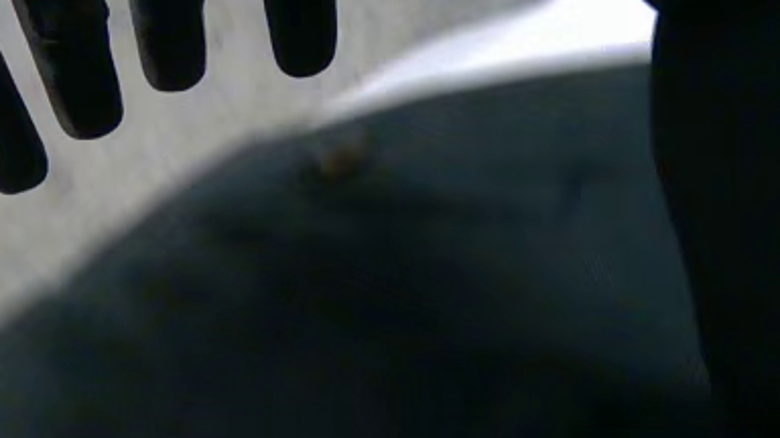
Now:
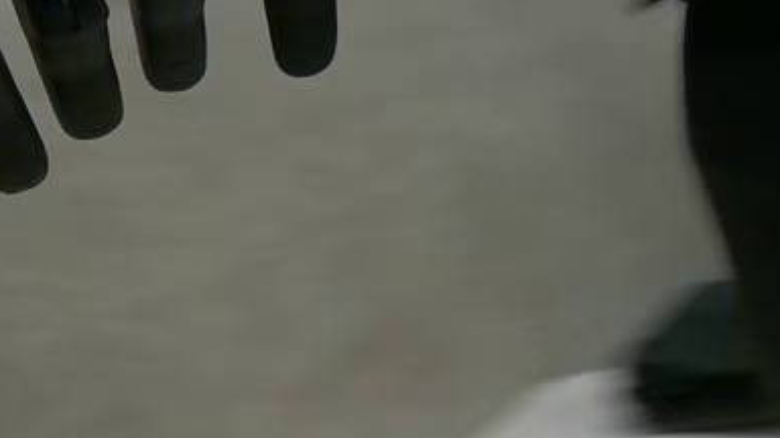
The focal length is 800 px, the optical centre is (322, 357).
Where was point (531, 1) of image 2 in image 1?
out of view
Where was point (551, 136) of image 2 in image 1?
out of view
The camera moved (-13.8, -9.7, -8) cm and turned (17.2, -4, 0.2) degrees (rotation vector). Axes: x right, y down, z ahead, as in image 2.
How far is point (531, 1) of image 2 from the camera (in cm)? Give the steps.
Same point in image 1: out of view, so can't triangulate
Estimated depth ~ 110.1 cm
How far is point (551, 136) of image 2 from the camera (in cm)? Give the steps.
Same point in image 1: out of view, so can't triangulate
Estimated depth ~ 107.3 cm
